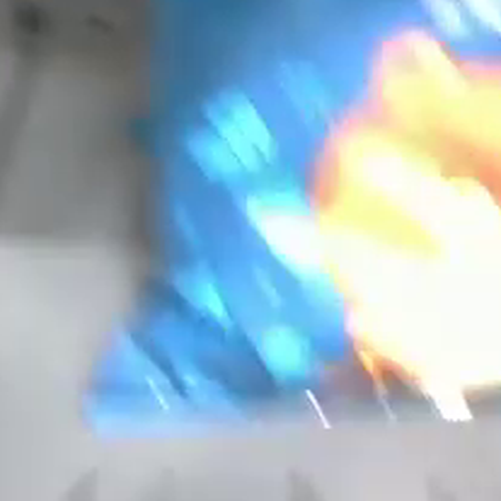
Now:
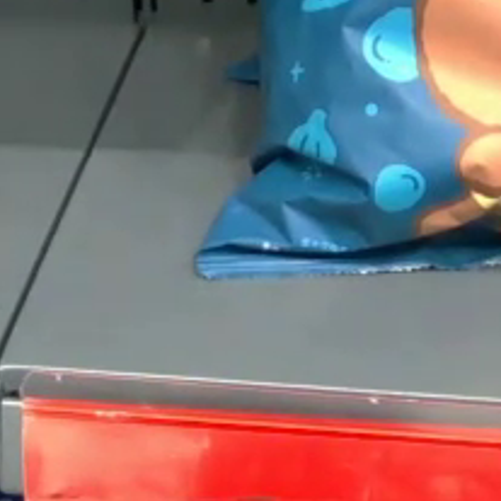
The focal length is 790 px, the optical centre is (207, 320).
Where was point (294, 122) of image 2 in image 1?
[186, 265]
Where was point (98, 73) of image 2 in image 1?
out of view
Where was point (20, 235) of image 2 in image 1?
out of view
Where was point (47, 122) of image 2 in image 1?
out of view
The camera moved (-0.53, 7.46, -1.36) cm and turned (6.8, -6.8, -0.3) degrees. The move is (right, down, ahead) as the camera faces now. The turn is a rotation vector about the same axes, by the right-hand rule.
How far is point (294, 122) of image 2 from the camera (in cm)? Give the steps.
Same point in image 1: (186, 265)
Lens distortion: small
Corrected for the turn = (186, 265) rotated by (-6.8, 6.8, 0.3) degrees = (280, 359)
Shift in y = 359 - 122 = 237 px
Pixels from centre = 359 - 320 = 39 px
Depth = (focal length * move down - pixels from centre * move ahead) / shift = (790 * 7.46 - 39 * (-1.36)) / 237 = (5893.4 - (-53.04)) / 237 = 5946.44 / 237 = 25.1 cm
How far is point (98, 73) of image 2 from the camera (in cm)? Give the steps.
Same point in image 1: out of view, so can't triangulate
Estimated depth ≈ 38.6 cm
